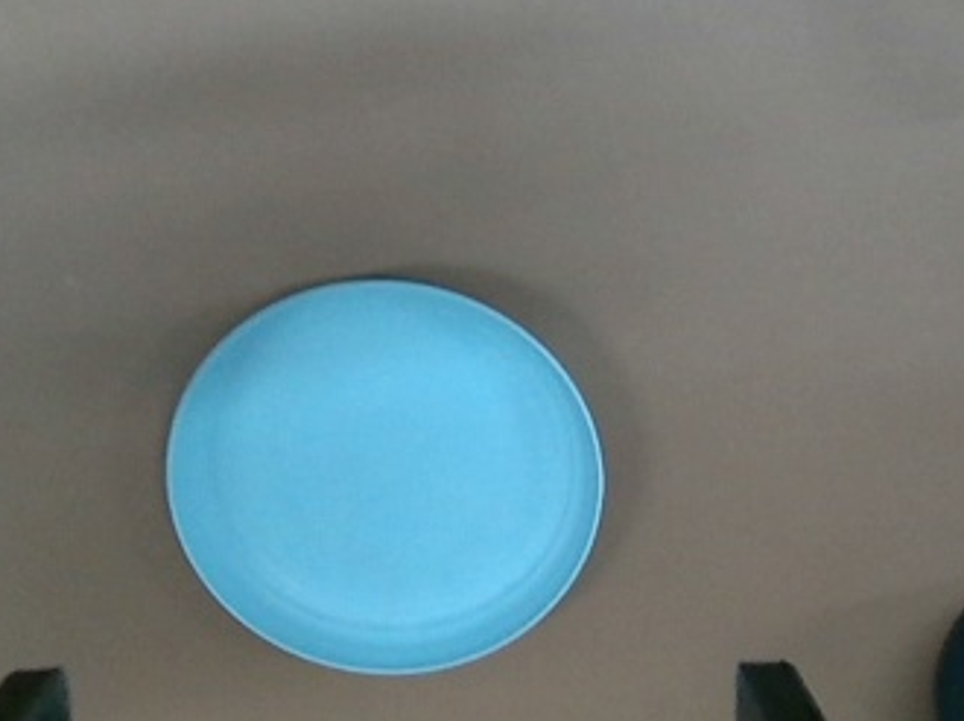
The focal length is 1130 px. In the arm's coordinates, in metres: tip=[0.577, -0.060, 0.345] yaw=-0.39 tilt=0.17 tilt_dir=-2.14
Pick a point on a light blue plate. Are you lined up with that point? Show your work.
Light blue plate: at (381, 456)
Where the gripper would land: (474, 186)
Error right in the image ≈ -0.045 m
Error up in the image ≈ -0.129 m
Image right, in the arm's axes = (cos(yaw), sin(yaw)) = (cos(-0.39), sin(-0.39)) = (0.925, -0.380)
Image up, in the arm's axes = (-sin(yaw), cos(yaw)) = (0.380, 0.925)
Move = error right × image right + error up × image up = -0.045 × (0.925, -0.380) + (-0.129) × (0.380, 0.925) = (-0.091, -0.102) m
New position = tip + move = (0.577, -0.060) + (-0.091, -0.102) = (0.486, -0.162) m
Distance to move = √((-0.091)² + (-0.102)²) = 0.137 m
Lined up (within 0.02 m)? 0.137 ≥ 0.02, so no
